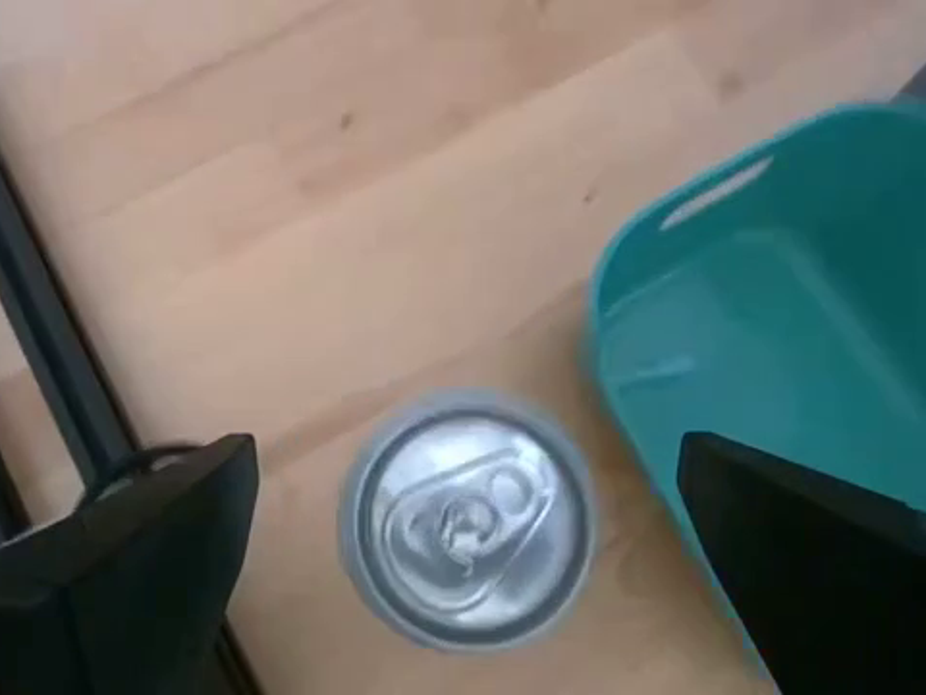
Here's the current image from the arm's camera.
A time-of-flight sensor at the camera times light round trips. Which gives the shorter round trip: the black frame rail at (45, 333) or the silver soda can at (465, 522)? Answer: The silver soda can
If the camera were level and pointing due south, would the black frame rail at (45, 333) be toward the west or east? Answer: East
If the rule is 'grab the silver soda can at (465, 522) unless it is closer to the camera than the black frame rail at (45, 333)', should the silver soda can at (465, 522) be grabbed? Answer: No
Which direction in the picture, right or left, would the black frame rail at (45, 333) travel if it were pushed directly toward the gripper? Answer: Right
